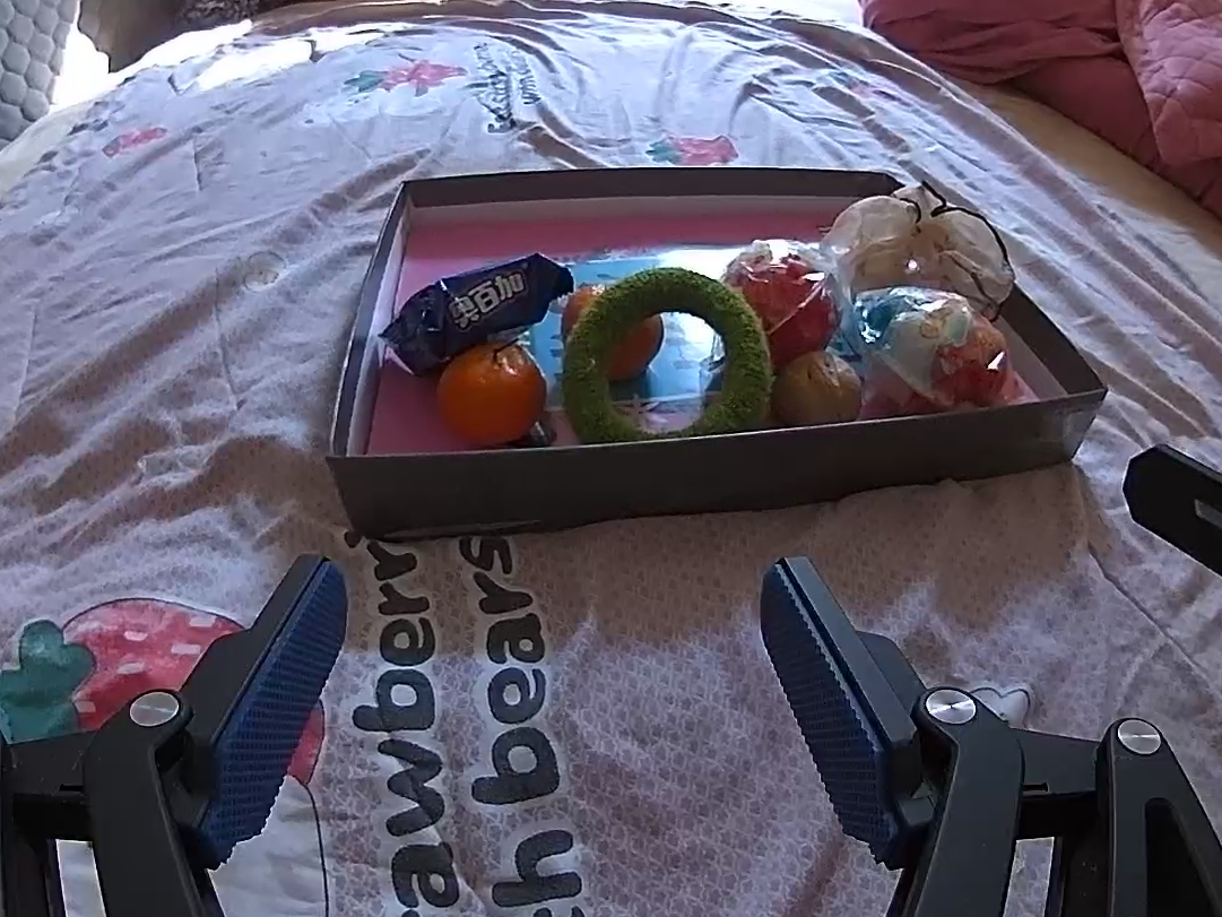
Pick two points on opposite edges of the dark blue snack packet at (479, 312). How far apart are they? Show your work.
True size: about 2.6 cm
Edge pixels: (460, 272), (491, 336)
Size in pixels = sqrt((491 - 460)^2 + (336 - 272)^2) = 71 px
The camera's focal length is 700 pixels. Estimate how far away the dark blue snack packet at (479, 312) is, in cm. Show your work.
Distance from the camera = focal length * true size / size in pixels = 700 * 2.6 / 71 = 25.6 cm
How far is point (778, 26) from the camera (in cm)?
80.0
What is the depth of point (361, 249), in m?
0.37
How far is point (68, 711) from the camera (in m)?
0.15
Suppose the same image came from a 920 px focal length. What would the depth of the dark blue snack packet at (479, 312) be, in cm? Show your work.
Distance from the camera = focal length * true size / size in pixels = 920 * 2.6 / 71 = 33.7 cm
